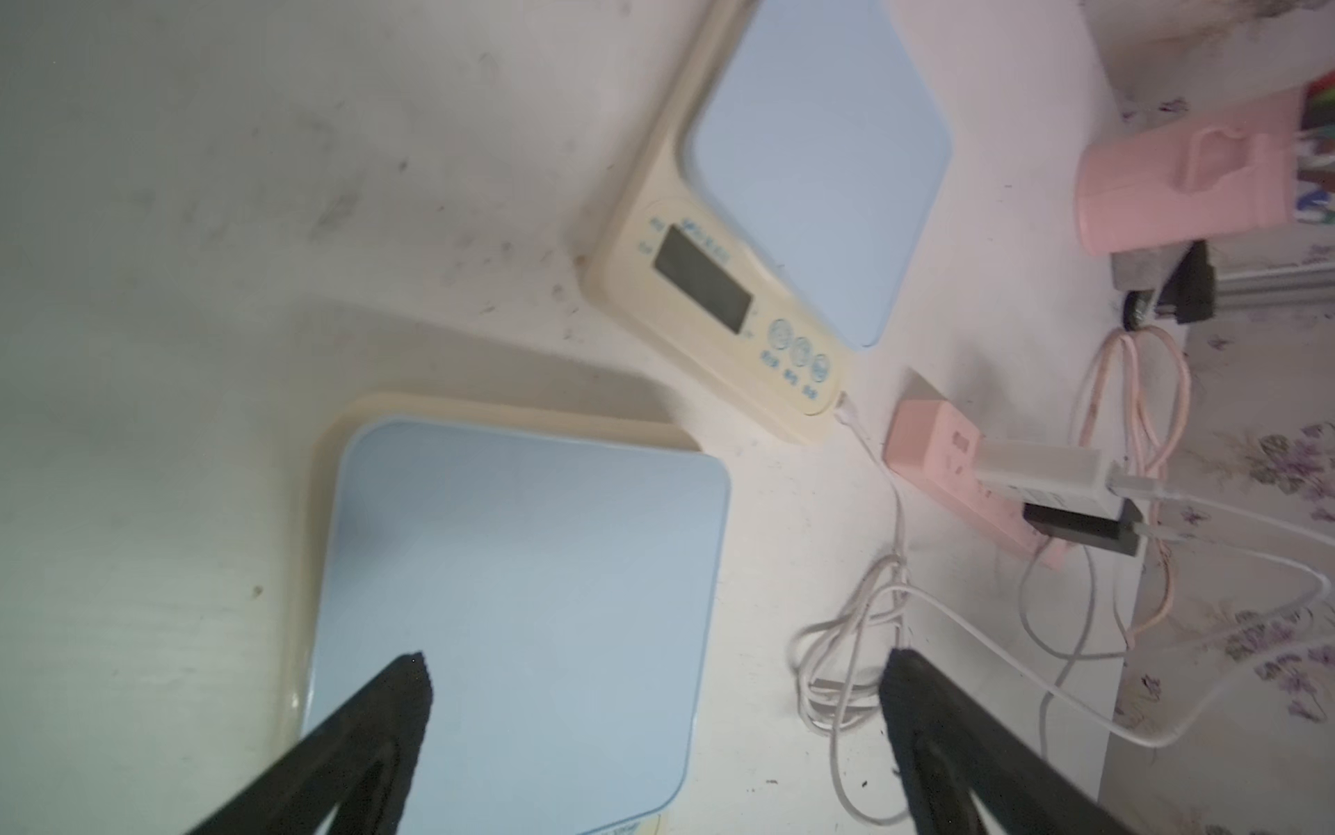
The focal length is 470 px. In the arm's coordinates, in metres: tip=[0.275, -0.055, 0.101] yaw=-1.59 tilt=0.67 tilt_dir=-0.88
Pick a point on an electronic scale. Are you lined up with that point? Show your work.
Electronic scale: at (758, 241)
Spot straight below the gripper: (562, 576)
Gap right in the image ≈ 0.080 m
Gap up in the image ≈ 0.108 m
Image right, in the arm's axes = (cos(yaw), sin(yaw)) = (cos(-1.59), sin(-1.59)) = (-0.019, -1.000)
Image up, in the arm's axes = (-sin(yaw), cos(yaw)) = (1.000, -0.019)
Move = gap right · image right + gap up · image up = 0.080 · (-0.019, -1.000) + 0.108 · (1.000, -0.019) = (0.106, -0.082) m
Target = tip + move = (0.275, -0.055) + (0.106, -0.082) = (0.381, -0.137) m
Length of the move = √(0.106² + (-0.082)²) = 0.134 m
Lined up (within 0.02 m)? 0.134 ≥ 0.02, so no
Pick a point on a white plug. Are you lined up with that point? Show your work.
White plug: at (1040, 474)
Spot straight below the gripper: (562, 576)
Gap right in the image ≈ 0.264 m
Gap up in the image ≈ 0.008 m
Image right, in the arm's axes = (cos(yaw), sin(yaw)) = (cos(-1.59), sin(-1.59)) = (-0.019, -1.000)
Image up, in the arm's axes = (-sin(yaw), cos(yaw)) = (1.000, -0.019)
Move = gap right · image right + gap up · image up = 0.264 · (-0.019, -1.000) + 0.008 · (1.000, -0.019) = (0.003, -0.264) m
Target = tip + move = (0.275, -0.055) + (0.003, -0.264) = (0.278, -0.319) m
Length of the move = √(0.003² + (-0.264)²) = 0.264 m
Lined up (within 0.02 m)? 0.264 ≥ 0.02, so no
